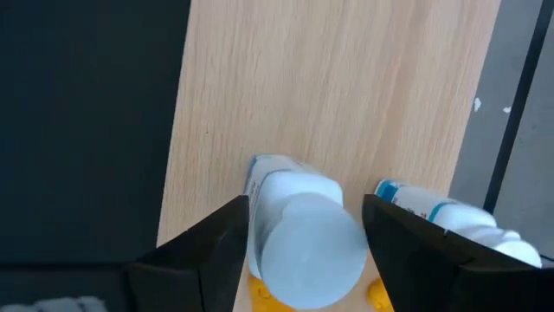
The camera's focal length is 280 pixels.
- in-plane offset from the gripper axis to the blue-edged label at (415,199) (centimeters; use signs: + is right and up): (6.6, -2.1)
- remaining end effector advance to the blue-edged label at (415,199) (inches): 1.6
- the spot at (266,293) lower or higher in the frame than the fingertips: lower
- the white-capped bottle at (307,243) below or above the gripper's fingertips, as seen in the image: below
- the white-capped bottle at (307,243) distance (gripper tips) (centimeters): 2.5
